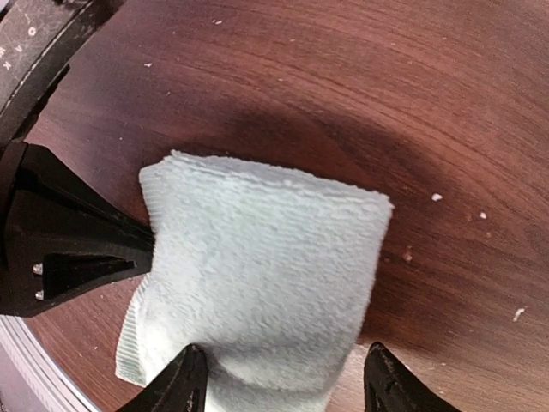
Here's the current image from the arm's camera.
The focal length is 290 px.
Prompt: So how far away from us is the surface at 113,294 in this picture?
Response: Roughly 6.3 in.

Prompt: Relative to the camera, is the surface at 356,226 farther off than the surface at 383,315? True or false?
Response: False.

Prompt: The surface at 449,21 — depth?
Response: Roughly 3.7 in.

